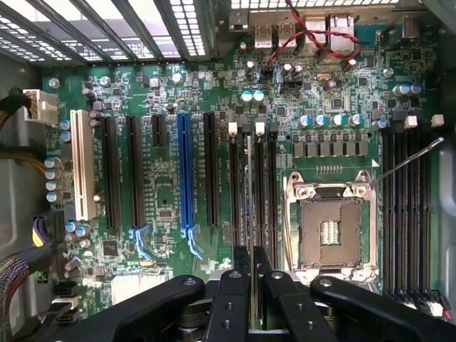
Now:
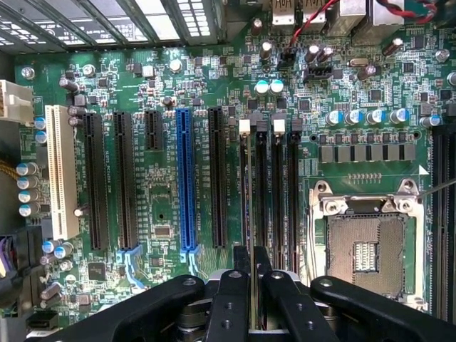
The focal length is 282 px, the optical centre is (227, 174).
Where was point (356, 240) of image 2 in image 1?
[323, 219]
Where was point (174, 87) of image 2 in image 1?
[175, 95]
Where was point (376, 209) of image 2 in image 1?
[338, 194]
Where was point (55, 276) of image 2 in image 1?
[75, 253]
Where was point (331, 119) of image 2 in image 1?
[302, 122]
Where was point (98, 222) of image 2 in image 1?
[113, 206]
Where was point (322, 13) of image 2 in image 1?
[293, 40]
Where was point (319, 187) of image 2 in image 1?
[293, 176]
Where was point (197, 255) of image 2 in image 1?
[194, 232]
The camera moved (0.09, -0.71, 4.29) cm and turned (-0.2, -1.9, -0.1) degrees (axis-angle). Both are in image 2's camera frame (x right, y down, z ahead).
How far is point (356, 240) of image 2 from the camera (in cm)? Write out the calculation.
Match in image 1: (323, 219)
Lens distortion: small
With the camera's turn undone = (323, 219) rotated by (0.2, 1.9, 0.1) degrees = (333, 219)
Shift in x = 333 - 356 = -23 px
Pixels from centre = 333 - 227 = 106 px
Depth = (focal length * move right - pixels from centre * move ahead) / shift = (282 * 0.09 - 106 * 4.29) / (-23) = (25.38 - 454.74) / (-23) = -429.36 / (-23) = 18.7 cm
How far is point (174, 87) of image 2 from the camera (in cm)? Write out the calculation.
Match in image 1: (175, 95)
Lens distortion: small
With the camera's turn undone = (175, 95) rotated by (0.2, 1.9, 0.1) degrees = (185, 94)
Shift in x = 185 - 174 = 11 px
Pixels from centre = 185 - 227 = -42 px
Depth = (focal length * move right - pixels from centre * move ahead) / shift = (282 * 0.09 - (-42) * 4.29) / 11 = (25.38 - (-180.18)) / 11 = 205.56 / 11 = 18.7 cm
